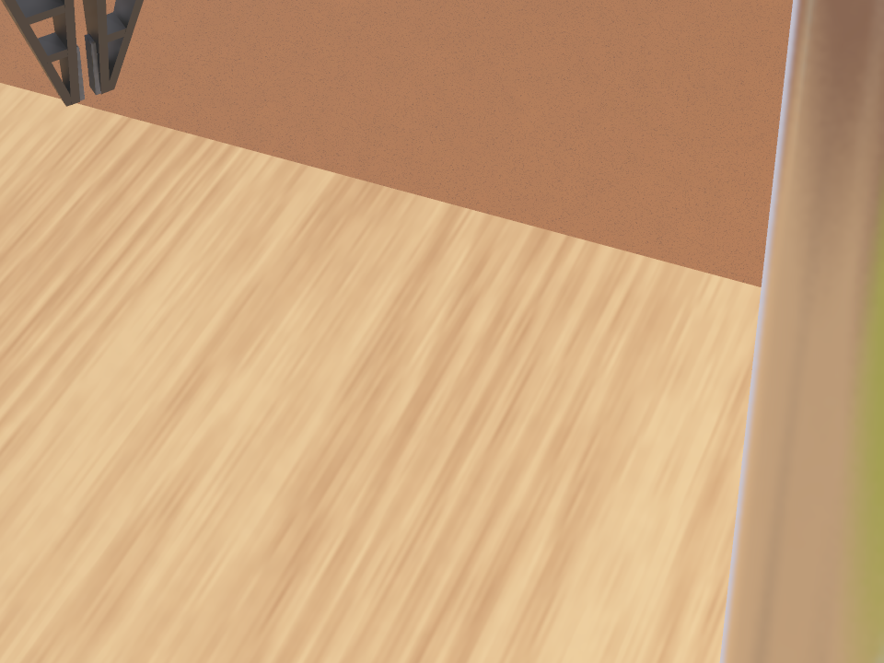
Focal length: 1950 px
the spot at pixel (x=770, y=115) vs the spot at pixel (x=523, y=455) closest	spot at pixel (x=523, y=455)
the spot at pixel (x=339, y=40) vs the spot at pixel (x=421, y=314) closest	spot at pixel (x=421, y=314)
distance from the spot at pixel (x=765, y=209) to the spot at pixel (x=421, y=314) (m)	1.55
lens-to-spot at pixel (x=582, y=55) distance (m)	2.62
